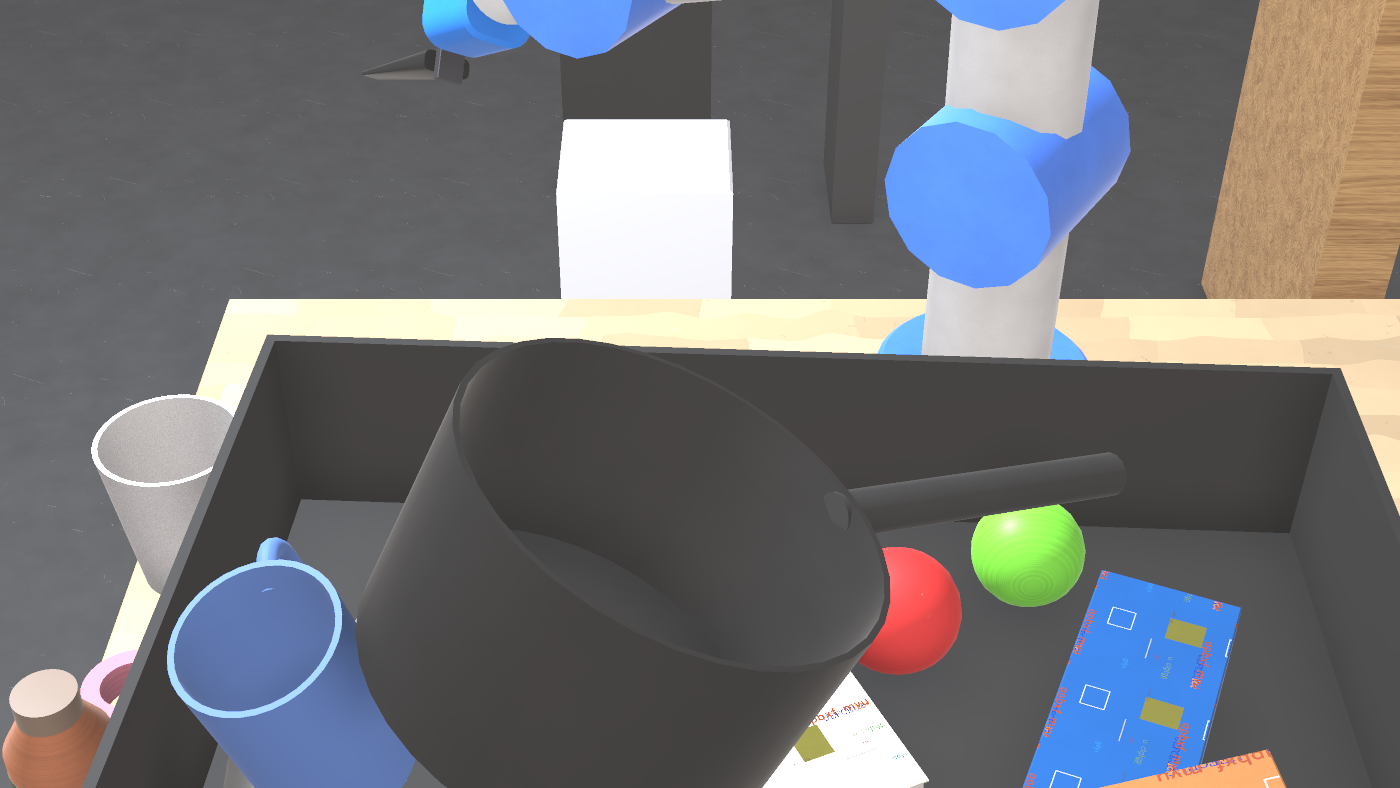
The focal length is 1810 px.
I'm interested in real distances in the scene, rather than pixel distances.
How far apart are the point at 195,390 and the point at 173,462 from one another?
1.447m

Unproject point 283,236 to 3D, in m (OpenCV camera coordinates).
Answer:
(-0.631, -0.239, 2.743)

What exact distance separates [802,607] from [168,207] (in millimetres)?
2203

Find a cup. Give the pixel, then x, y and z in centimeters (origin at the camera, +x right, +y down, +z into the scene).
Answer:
(159, 456), at (-30.8, 3.6, 103.2)

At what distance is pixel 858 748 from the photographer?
893mm

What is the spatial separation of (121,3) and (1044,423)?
278.8cm

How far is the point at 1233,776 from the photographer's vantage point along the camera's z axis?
2.443ft

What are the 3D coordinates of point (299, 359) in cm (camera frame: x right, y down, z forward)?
(-22.7, -2.0, 102.4)

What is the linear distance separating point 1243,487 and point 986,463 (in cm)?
15.0

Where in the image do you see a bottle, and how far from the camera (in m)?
(51,732), 0.819 m

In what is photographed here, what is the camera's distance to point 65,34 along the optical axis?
3.284m

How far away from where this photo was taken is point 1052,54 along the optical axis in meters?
0.977

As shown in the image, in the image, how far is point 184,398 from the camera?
101.8 cm

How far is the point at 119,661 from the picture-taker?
957 millimetres

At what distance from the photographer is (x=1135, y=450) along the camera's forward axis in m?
1.036

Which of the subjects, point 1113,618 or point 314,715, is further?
point 1113,618

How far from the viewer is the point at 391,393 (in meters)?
1.036

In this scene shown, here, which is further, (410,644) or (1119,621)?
(1119,621)
